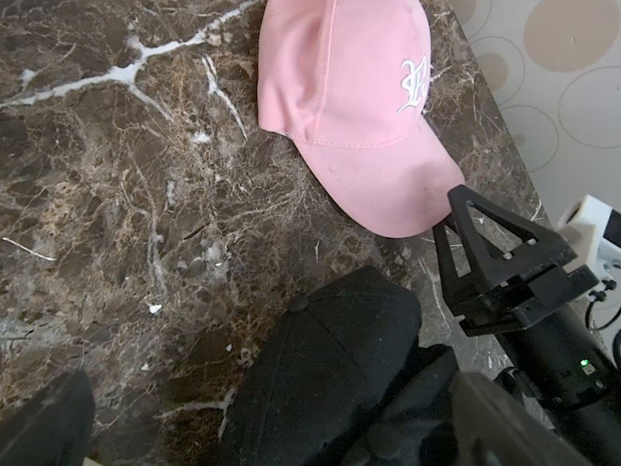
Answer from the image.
The pink cap at <346, 28> is out of line with the gripper, and to fix that it must be moved in the image to the left.
The vertical direction in the picture that takes the pink cap at <346, 28> to the brim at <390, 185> is down.
In the image, the sideways direction away from the brim for the gripper is left.
